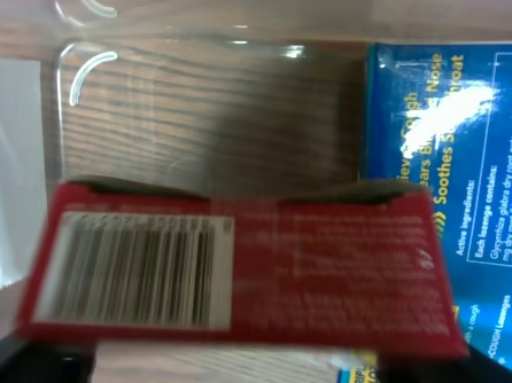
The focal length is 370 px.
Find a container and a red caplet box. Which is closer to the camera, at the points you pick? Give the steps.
Container: pixel (192, 86), depth ≈ 15.1 cm
Red caplet box: pixel (266, 272), depth ≈ 6.2 cm
Compare the depths: 6.2 < 15.1
Closer to the camera: red caplet box
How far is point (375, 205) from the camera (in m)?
0.066
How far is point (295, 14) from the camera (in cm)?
13.5
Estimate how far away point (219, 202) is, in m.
0.068
